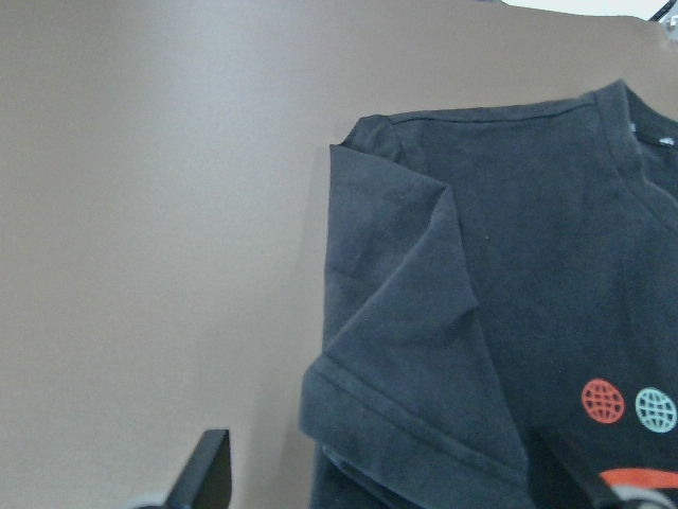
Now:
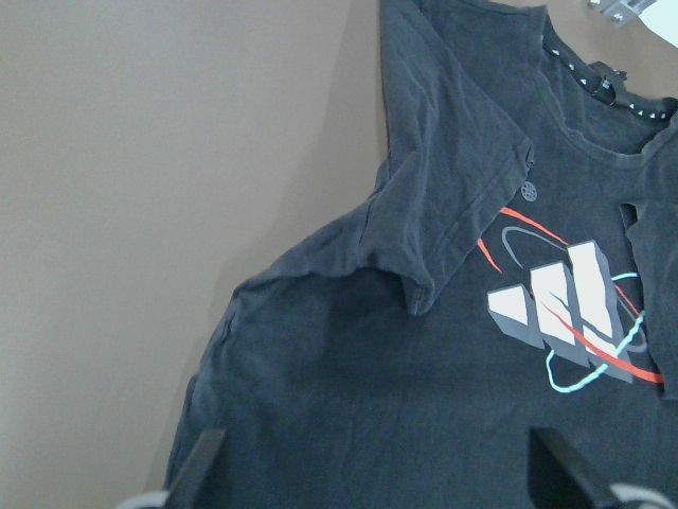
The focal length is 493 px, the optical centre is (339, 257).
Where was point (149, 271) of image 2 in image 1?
out of view
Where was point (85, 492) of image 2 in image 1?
out of view
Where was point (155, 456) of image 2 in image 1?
out of view
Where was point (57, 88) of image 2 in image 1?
out of view
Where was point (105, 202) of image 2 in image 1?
out of view
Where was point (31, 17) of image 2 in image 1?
out of view
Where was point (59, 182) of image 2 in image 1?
out of view
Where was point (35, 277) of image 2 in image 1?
out of view
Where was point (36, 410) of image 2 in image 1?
out of view
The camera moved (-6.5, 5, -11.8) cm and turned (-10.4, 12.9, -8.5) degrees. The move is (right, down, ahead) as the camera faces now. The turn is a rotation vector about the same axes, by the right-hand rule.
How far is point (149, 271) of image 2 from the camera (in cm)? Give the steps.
Same point in image 1: out of view, so can't triangulate
Estimated depth: about 27.4 cm
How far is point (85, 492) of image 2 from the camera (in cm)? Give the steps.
Same point in image 1: out of view, so can't triangulate
Estimated depth: about 22.9 cm
